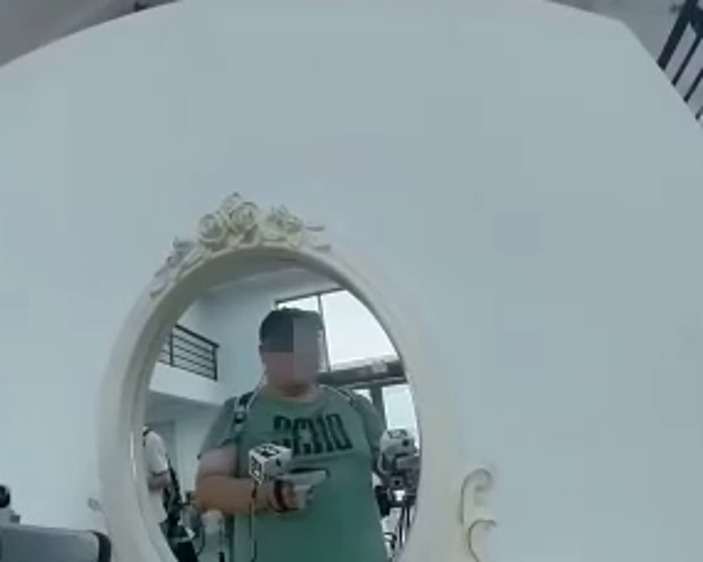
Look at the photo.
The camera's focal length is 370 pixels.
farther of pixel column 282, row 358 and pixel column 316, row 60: pixel column 316, row 60
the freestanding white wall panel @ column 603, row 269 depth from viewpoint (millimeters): 488
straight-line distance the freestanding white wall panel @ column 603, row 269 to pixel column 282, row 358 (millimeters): 470
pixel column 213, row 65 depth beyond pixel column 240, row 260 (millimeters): 202
